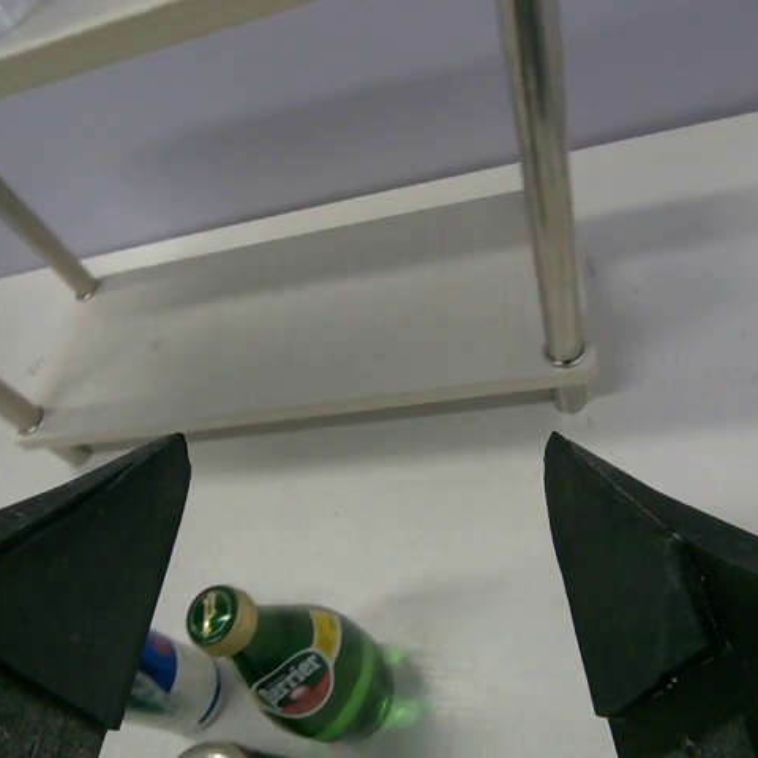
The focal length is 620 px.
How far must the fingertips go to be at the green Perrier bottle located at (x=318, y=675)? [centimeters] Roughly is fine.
21
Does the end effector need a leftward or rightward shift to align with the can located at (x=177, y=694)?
left
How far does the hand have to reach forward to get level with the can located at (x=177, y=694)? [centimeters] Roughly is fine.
1
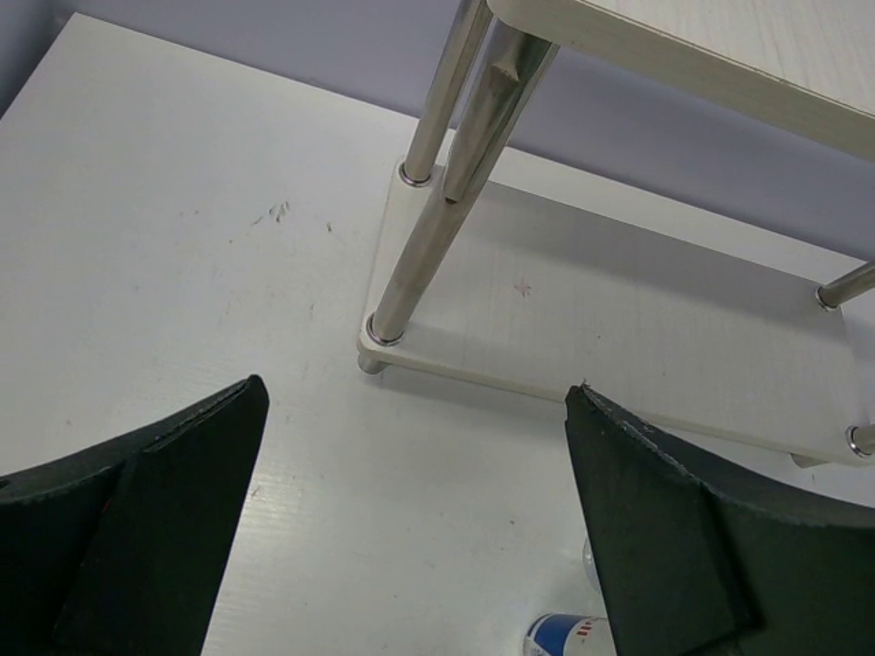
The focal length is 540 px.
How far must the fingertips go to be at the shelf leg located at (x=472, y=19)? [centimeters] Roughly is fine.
29
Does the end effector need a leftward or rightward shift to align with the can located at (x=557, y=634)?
right
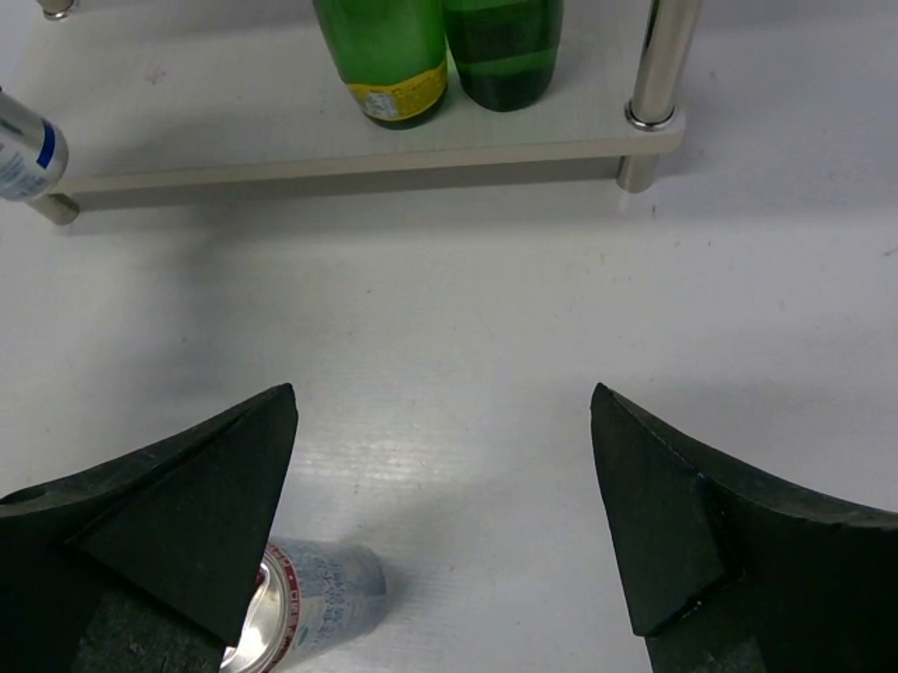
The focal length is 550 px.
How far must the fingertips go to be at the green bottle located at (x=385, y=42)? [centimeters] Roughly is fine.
23
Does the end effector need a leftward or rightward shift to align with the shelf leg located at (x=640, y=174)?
right
